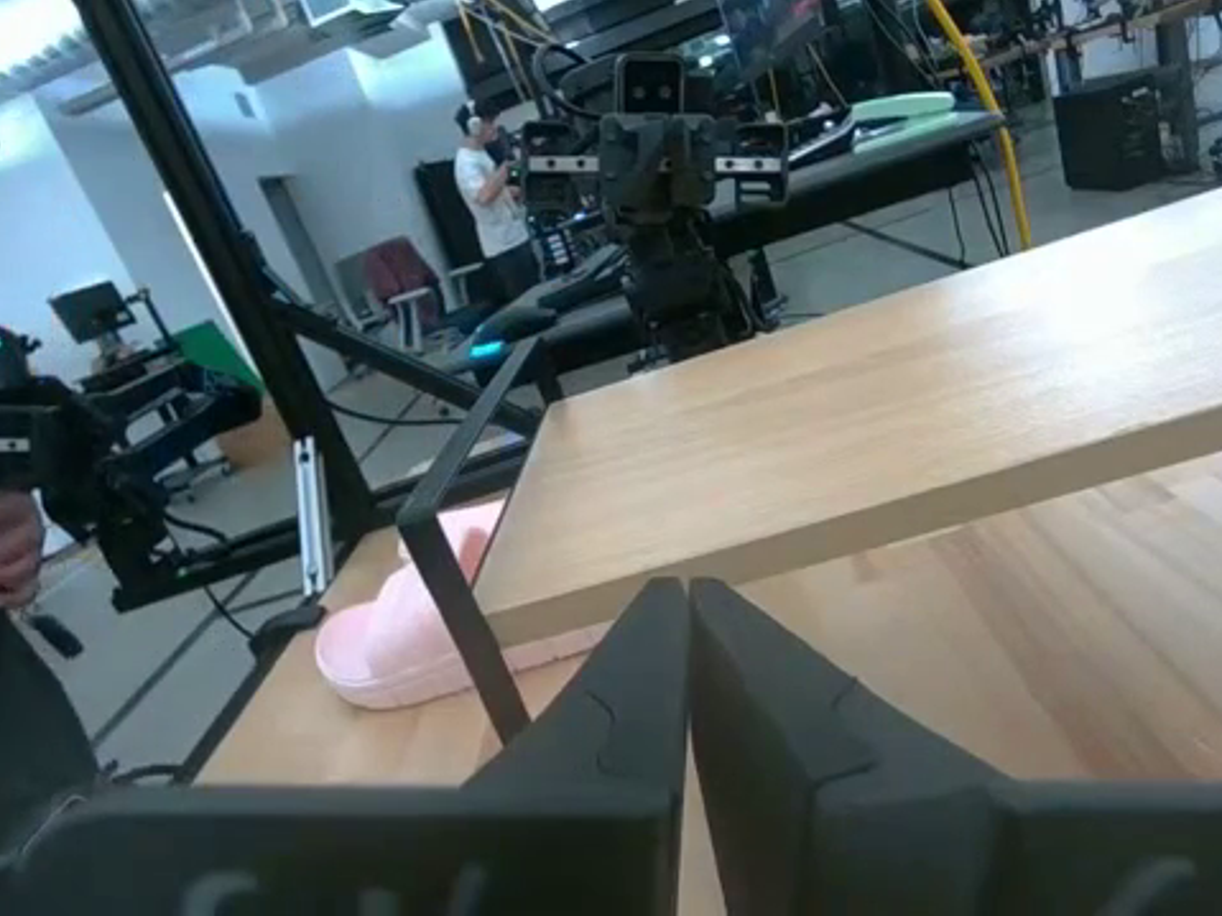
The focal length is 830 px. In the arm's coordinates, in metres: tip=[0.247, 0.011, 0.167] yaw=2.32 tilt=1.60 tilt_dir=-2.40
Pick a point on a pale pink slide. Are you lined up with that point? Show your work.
Pale pink slide: at (386, 657)
Spot straight below the gripper: (789, 838)
Offset right in the picture ≈ -0.214 m
Offset up in the picture ≈ 0.325 m
Picture right, in the arm's axes = (cos(yaw), sin(yaw)) = (cos(2.32), sin(2.32)) = (-0.681, 0.732)
Picture up, in the arm's axes = (-sin(yaw), cos(yaw)) = (-0.732, -0.681)
Move = offset right * picture right + offset up * picture up = -0.214 * (-0.681, 0.732) + 0.325 * (-0.732, -0.681) = (-0.092, -0.378) m
Goal = tip + move = (0.247, 0.011) + (-0.092, -0.378) = (0.155, -0.367) m
Distance to move = sqrt((-0.092)^2 + (-0.378)^2) = 0.389 m
Lined up (within 0.02 m)? 0.389 >= 0.02, so no
